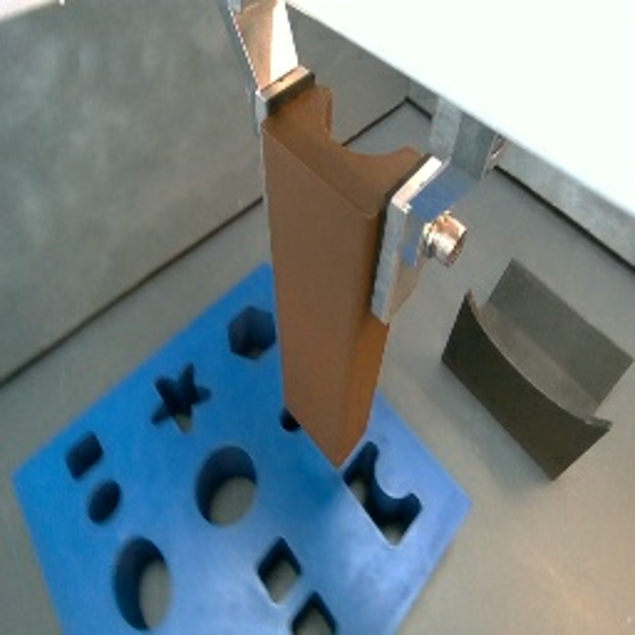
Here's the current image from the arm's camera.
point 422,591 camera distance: 28.4cm
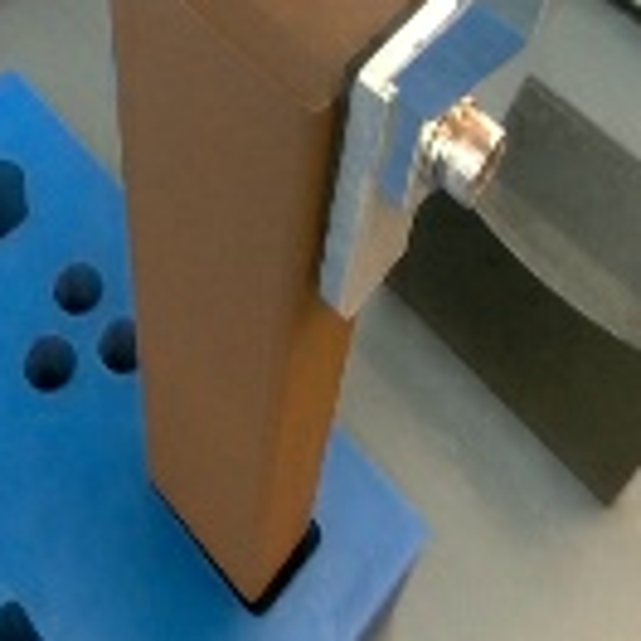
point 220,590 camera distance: 23.0cm
